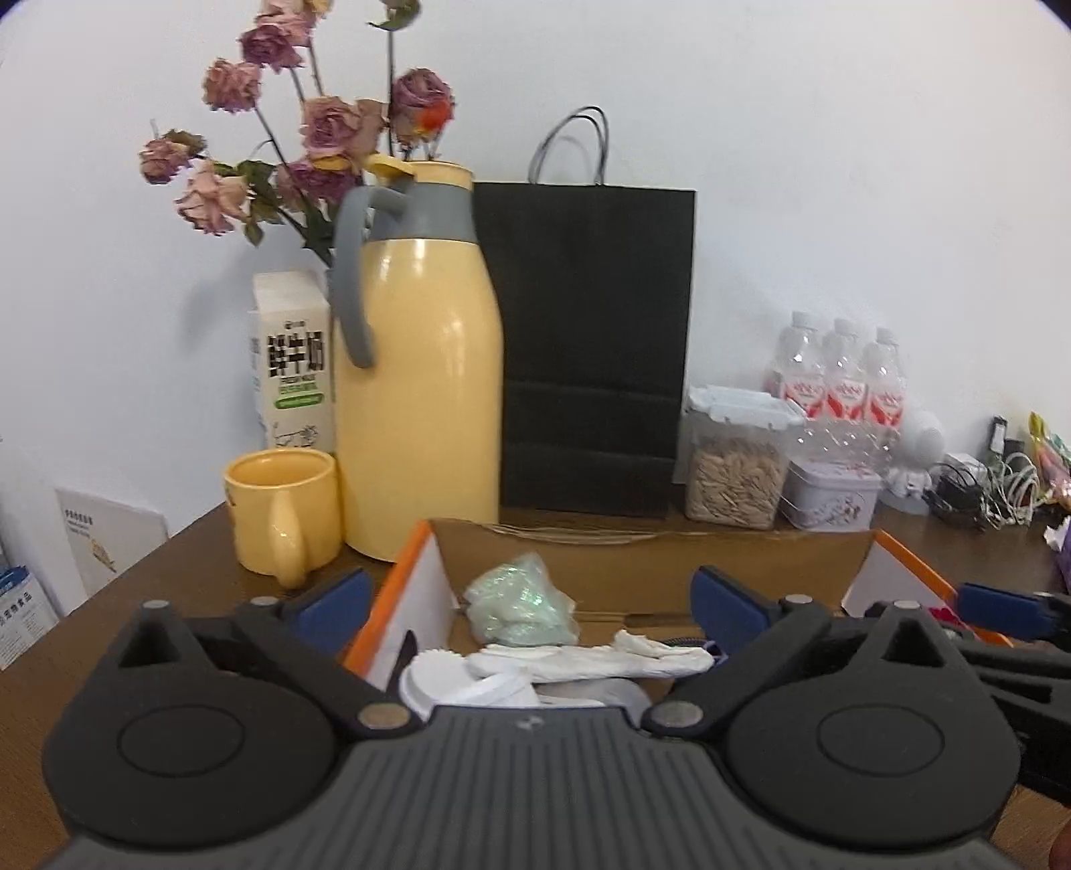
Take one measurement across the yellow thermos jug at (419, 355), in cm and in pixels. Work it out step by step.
Actual size ≈ 13.2 cm
Edge pixels: (334, 359), (502, 352)
Size in pixels = √((502 - 334)² + (359 - 352)²) = 168 px
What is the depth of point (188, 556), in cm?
35.4
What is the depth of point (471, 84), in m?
0.497
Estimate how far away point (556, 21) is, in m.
0.460
